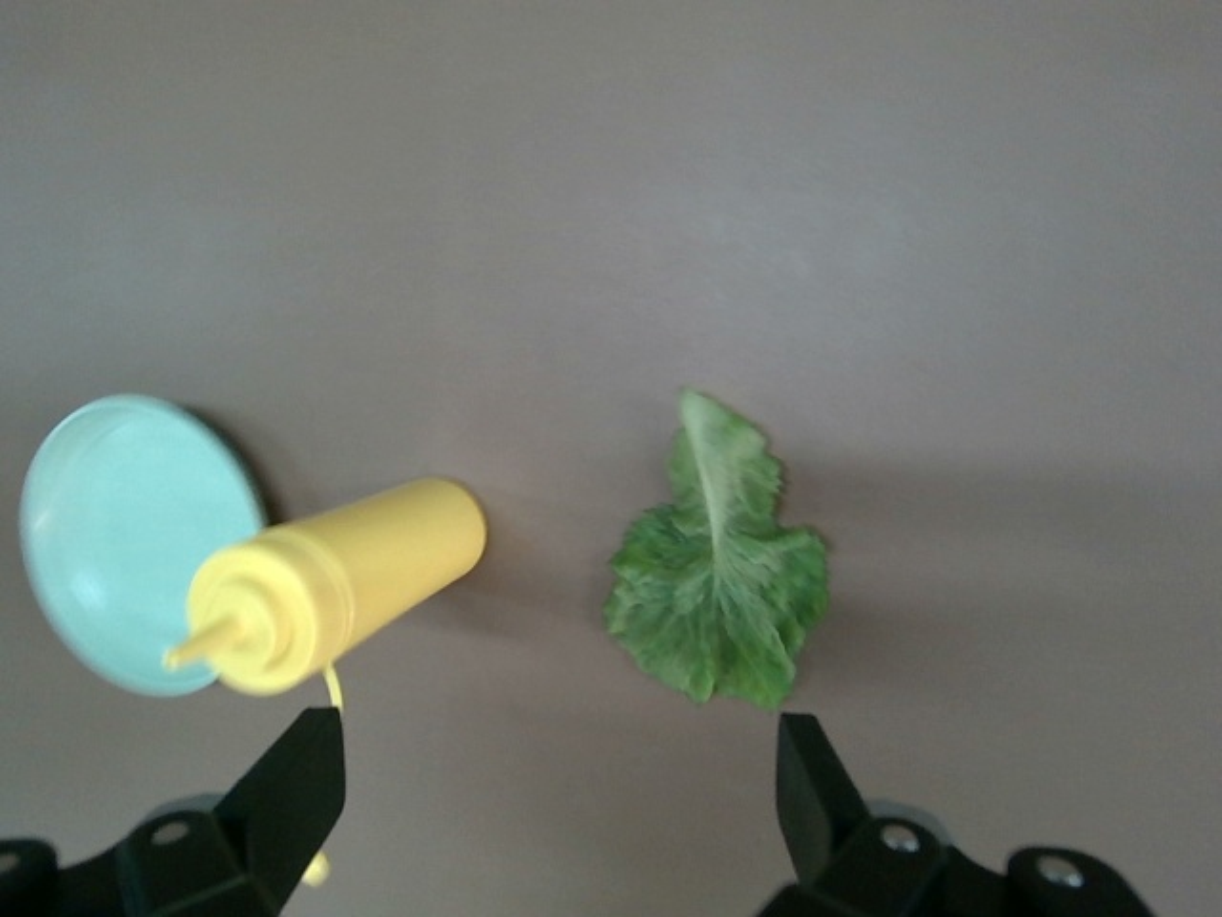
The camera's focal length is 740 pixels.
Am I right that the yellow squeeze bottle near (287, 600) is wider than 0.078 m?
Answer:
No
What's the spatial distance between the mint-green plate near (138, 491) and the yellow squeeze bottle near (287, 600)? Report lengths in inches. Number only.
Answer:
11.6
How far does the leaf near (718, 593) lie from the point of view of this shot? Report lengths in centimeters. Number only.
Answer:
39.1
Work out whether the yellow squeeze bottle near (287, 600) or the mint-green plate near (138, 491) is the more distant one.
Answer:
mint-green plate
